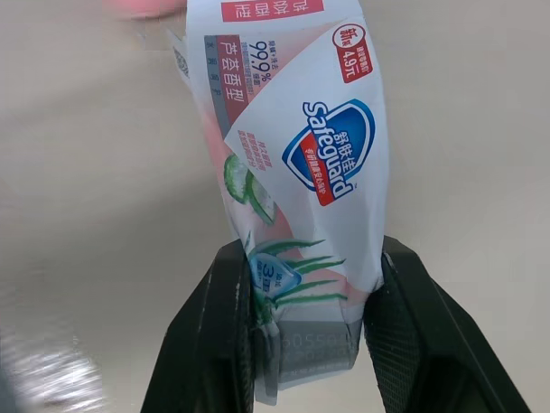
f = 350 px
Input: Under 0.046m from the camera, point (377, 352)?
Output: nope
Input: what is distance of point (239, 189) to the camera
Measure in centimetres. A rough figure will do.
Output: 7cm
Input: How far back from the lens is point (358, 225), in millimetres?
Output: 71mm
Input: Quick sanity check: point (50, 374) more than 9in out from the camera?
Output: nope
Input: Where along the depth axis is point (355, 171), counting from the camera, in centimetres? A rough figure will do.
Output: 7cm
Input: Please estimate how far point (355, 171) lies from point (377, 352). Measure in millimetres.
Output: 40mm
